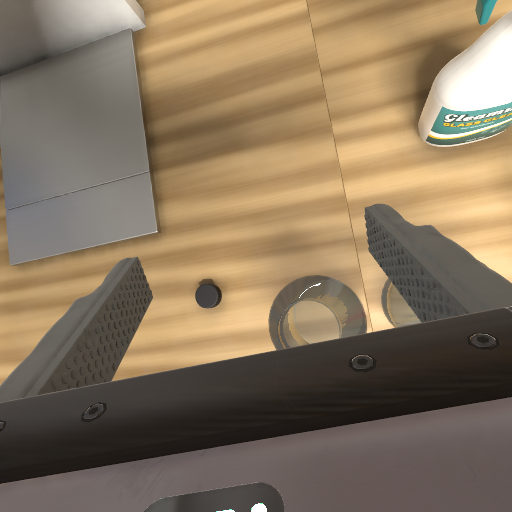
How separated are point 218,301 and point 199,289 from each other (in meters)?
0.03

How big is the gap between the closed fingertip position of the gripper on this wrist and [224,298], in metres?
0.33

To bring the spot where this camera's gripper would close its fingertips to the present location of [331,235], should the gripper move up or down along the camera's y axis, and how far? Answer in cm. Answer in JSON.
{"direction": "up", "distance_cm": 2.5}

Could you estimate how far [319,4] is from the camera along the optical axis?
20.10 inches

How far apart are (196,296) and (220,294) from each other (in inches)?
1.26

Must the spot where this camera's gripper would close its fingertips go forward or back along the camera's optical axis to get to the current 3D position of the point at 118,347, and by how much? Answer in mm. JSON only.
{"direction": "back", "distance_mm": 39}

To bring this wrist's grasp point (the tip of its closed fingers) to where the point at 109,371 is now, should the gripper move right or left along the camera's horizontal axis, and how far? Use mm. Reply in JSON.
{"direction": "left", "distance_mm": 52}

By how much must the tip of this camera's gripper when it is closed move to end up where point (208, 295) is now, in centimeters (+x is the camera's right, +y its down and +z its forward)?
(-6.2, 5.3, 31.2)

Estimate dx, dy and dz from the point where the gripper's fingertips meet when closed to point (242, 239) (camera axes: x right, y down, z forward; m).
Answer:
(-0.017, -0.021, 0.324)

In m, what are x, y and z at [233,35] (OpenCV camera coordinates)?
(-0.032, -0.315, 0.539)

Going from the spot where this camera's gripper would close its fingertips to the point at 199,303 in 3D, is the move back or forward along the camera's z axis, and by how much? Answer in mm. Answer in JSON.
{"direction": "forward", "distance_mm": 315}

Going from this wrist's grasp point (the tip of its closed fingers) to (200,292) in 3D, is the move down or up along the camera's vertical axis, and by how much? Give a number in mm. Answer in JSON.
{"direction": "down", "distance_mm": 49}

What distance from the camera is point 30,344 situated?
582 mm

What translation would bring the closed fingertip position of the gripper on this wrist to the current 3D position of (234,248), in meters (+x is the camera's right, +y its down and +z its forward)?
(-0.028, -0.009, 0.326)

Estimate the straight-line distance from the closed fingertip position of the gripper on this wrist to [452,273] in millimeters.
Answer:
98

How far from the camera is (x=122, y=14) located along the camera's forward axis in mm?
546

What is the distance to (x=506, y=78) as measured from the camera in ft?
1.05

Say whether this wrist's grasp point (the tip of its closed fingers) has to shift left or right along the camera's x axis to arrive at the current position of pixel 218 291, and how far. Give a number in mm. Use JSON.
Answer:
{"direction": "left", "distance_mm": 49}

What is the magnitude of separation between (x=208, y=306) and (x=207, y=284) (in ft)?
0.10

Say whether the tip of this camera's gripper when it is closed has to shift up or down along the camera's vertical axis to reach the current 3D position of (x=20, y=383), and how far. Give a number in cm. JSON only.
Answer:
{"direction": "down", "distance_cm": 3.6}
